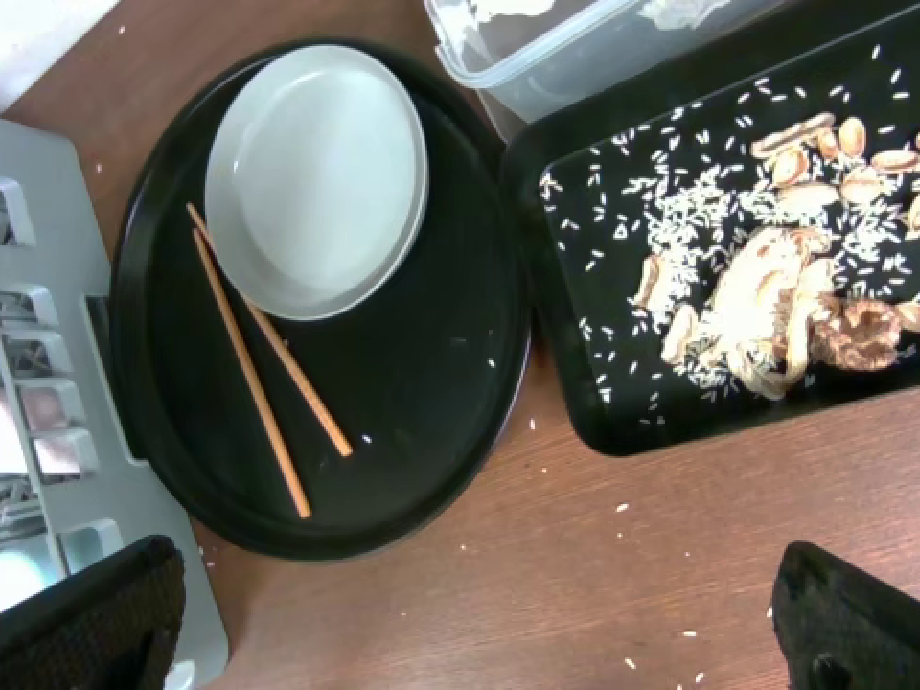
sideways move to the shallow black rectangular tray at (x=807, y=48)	17.0 centimetres to the right
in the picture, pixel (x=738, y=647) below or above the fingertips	below
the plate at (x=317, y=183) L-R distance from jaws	11.6 centimetres to the left
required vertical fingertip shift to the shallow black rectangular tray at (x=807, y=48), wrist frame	7.8 centimetres up
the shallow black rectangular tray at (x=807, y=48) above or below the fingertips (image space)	above
